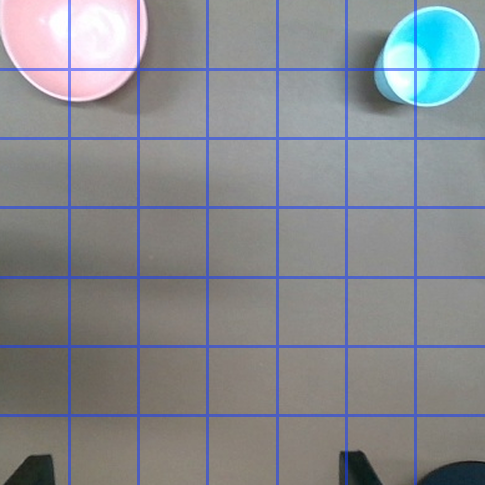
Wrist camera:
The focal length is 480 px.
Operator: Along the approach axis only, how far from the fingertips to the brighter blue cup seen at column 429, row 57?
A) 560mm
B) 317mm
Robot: B
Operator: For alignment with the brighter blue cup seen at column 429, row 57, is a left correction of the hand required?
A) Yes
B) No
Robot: B
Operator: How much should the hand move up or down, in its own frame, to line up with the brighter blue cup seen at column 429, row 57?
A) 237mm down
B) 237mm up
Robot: B
